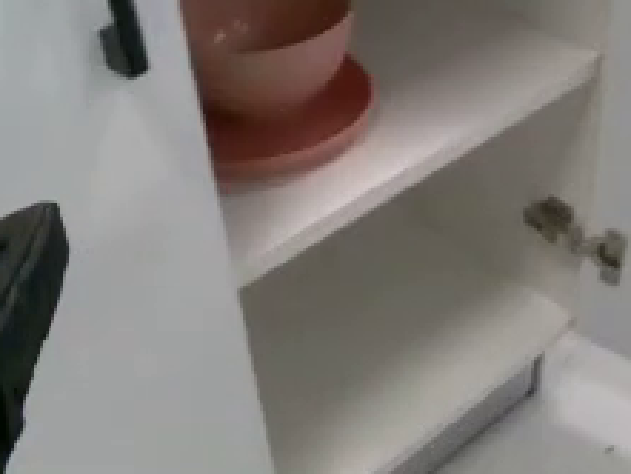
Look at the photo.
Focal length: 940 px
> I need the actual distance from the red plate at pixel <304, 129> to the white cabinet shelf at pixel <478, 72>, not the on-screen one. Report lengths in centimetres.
16.3 cm
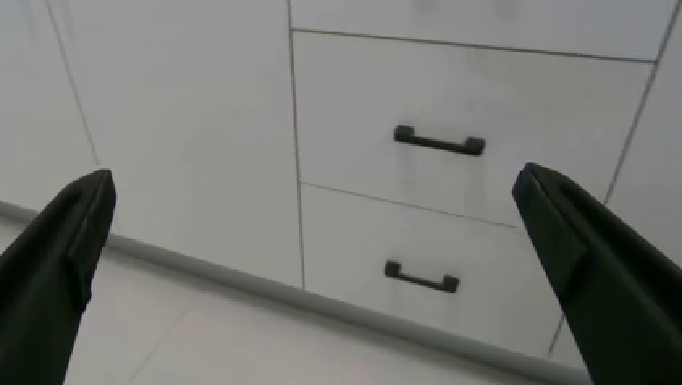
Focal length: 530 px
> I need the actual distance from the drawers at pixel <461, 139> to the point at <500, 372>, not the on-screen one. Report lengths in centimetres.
42.4 cm
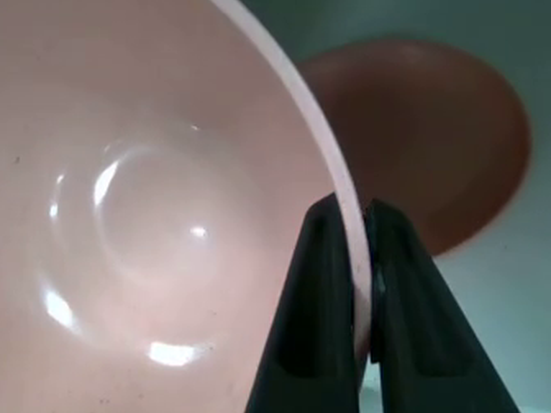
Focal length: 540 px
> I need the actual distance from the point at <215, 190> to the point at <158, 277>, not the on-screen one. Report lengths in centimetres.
3.6 cm
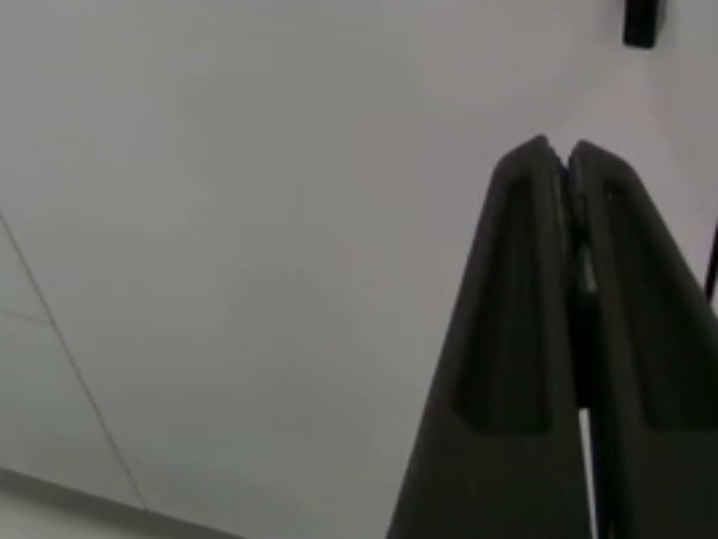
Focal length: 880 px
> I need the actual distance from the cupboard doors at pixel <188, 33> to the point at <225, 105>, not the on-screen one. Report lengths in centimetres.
3.6 cm
